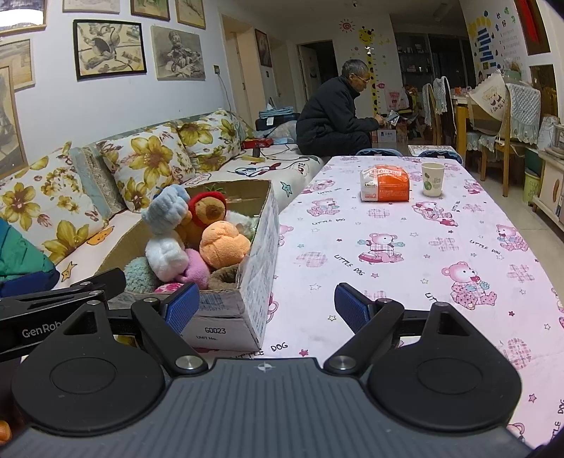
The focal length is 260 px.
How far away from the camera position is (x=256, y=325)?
0.211m

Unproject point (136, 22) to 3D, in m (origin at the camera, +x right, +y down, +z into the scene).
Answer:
(-0.764, -1.182, 1.053)

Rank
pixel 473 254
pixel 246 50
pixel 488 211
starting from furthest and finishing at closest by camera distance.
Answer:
pixel 246 50, pixel 488 211, pixel 473 254

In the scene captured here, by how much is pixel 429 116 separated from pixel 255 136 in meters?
1.634

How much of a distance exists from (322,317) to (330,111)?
126.6 centimetres

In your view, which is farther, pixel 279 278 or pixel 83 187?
pixel 83 187

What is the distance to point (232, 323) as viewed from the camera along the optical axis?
0.199m

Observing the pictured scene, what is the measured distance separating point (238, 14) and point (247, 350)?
9.382 ft

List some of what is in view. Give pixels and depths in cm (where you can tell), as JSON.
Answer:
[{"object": "red cap", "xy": [194, 212]}, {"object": "orange-and-white packet", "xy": [386, 185], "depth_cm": 45.5}, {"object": "tabletop", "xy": [405, 247], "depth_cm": 32.6}, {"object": "sofa", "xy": [106, 197], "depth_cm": 95.4}, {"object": "paper cup", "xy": [433, 178], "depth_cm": 43.0}]

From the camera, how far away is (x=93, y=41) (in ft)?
2.804

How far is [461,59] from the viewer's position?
2685 mm

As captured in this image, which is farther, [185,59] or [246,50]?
[246,50]

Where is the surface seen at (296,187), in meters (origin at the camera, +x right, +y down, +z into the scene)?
(0.130, -0.149, 1.099)

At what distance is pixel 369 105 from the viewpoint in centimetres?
335.1

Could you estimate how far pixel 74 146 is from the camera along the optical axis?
918 millimetres

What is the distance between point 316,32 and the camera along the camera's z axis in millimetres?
3109

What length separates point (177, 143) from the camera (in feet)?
3.964

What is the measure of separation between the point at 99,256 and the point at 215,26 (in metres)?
2.069
